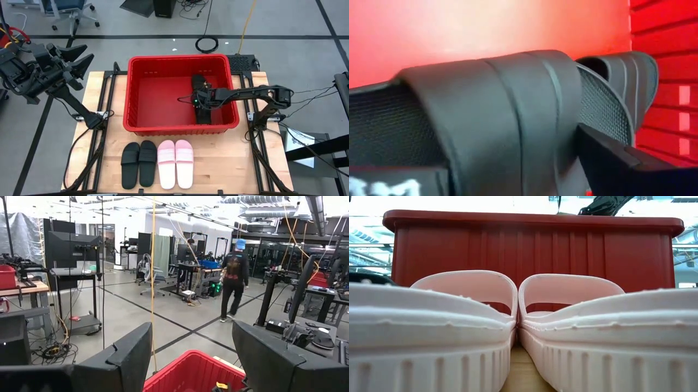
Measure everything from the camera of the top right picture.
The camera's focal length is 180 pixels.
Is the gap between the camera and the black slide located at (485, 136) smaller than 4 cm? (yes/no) No.
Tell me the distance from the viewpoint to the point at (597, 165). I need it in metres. It's roughly 0.077 m from the lens.
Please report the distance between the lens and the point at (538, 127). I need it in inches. 3.2 in from the camera.
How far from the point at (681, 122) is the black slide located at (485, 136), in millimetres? It comes to 249 mm.
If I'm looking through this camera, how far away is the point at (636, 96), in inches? About 6.5 in from the camera.
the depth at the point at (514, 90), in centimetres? Looks like 7.6 cm.
